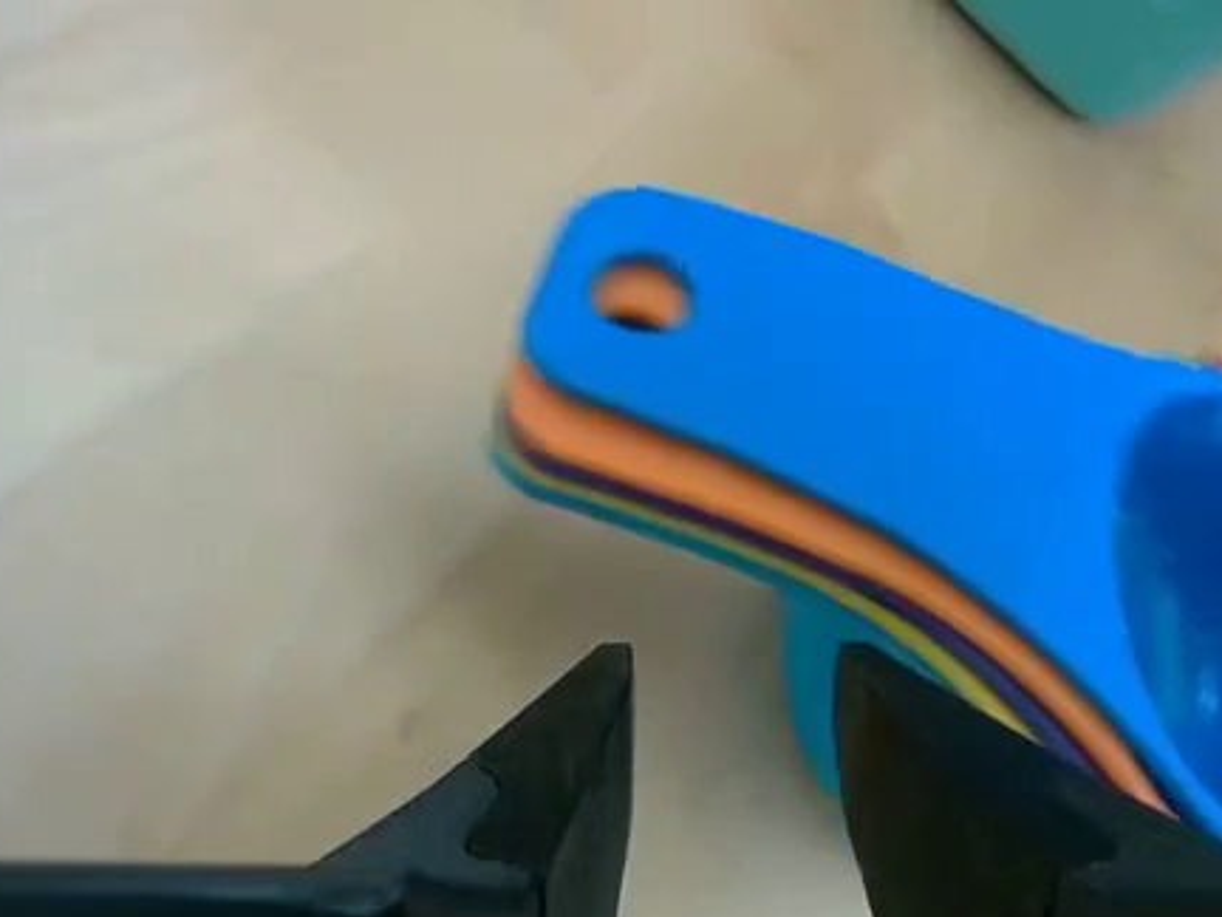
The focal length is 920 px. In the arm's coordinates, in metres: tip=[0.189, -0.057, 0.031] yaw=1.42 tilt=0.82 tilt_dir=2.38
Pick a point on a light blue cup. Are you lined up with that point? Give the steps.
Light blue cup: pixel (1008, 539)
Spot straight below the gripper: (570, 706)
Offset right in the picture ≈ 0.023 m
Offset up in the picture ≈ 0.015 m
Picture right, in the arm's axes = (cos(yaw), sin(yaw)) = (cos(1.42), sin(1.42)) = (0.150, 0.989)
Picture up, in the arm's axes = (-sin(yaw), cos(yaw)) = (-0.989, 0.150)
Move = offset right × picture right + offset up × picture up = 0.023 × (0.150, 0.989) + 0.015 × (-0.989, 0.150) = (-0.011, 0.025) m
Goal = tip + move = (0.189, -0.057) + (-0.011, 0.025) = (0.178, -0.032) m
Length of the move = √((-0.011)² + 0.025²) = 0.027 m
Lined up (within 0.02 m)? 0.027 ≥ 0.02, so no
